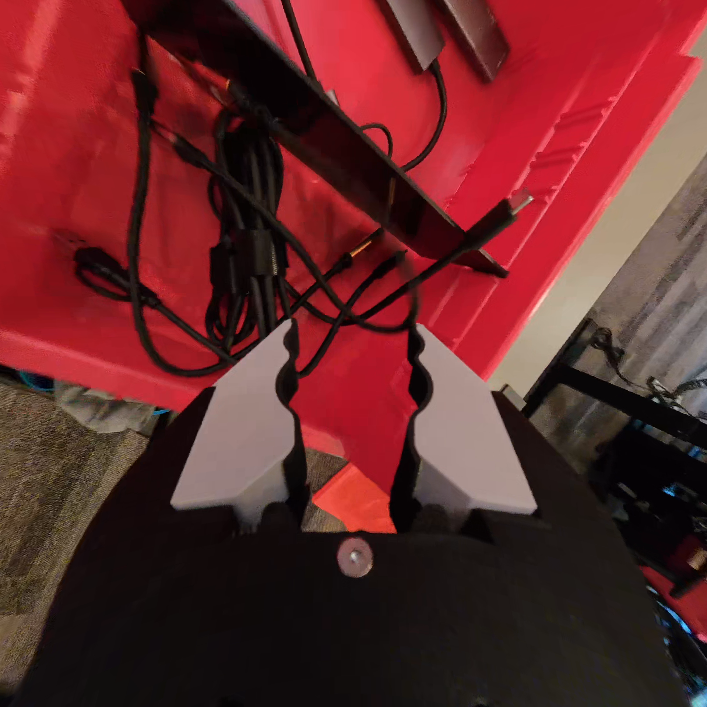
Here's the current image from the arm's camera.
depth at the point at [119, 353]: 147 mm
depth at the point at [624, 164]: 134 mm
depth at the point at [472, 377]: 97 mm
depth at the point at [183, 201]: 162 mm
depth at the point at [24, 605]: 954 mm
depth at the point at [14, 222]: 117 mm
the point at [686, 674] camera distance: 3436 mm
